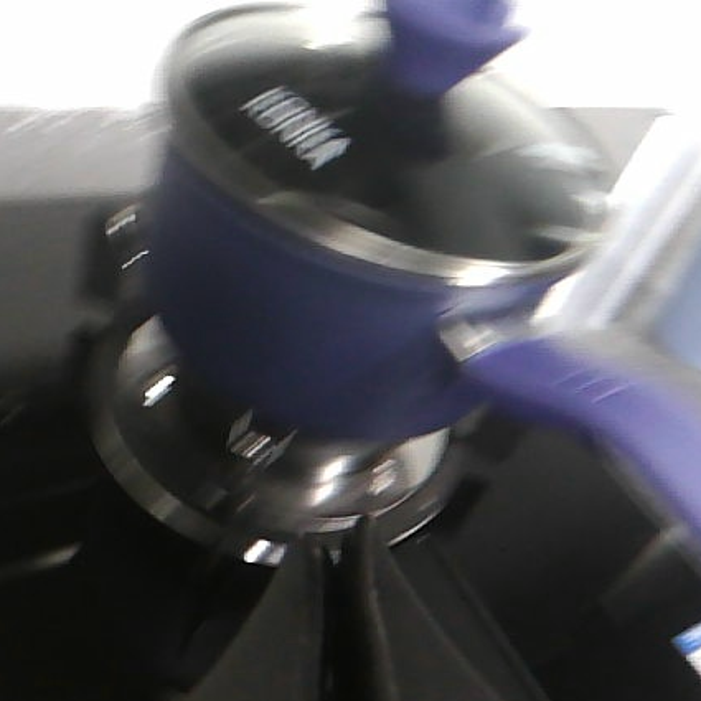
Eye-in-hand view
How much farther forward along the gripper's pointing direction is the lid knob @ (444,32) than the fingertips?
17 cm

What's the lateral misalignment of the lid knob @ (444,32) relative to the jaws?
3 cm to the right

